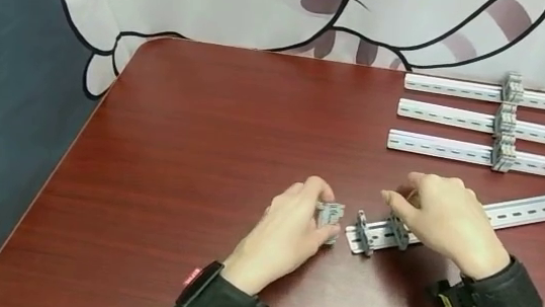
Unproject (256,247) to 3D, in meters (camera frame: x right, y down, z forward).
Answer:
(-0.013, 0.092, 0.429)

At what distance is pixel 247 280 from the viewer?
0.413 meters

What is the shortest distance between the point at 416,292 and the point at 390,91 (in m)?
0.335

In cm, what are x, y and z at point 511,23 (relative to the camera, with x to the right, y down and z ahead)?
(31.6, -19.1, 60.9)

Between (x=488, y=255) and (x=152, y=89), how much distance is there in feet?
1.700

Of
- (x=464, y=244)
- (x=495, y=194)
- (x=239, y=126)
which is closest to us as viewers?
(x=464, y=244)

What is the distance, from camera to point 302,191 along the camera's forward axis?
0.469 m

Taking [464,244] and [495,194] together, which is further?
[495,194]

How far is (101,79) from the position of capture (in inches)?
26.43

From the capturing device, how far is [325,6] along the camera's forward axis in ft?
2.166

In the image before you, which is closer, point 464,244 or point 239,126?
point 464,244

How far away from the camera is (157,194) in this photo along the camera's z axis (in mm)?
588

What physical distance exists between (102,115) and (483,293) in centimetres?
53.6

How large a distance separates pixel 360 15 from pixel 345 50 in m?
0.075

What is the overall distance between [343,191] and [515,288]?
0.843 feet

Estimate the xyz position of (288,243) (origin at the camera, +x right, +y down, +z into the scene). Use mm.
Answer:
(15, 89, 436)

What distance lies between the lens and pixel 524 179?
1.931 ft

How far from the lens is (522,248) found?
0.538 m

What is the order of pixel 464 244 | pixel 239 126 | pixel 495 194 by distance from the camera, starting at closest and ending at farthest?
pixel 464 244 < pixel 495 194 < pixel 239 126

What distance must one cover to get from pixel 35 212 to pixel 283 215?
0.308 m

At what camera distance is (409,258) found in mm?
527

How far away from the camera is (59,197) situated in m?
0.591
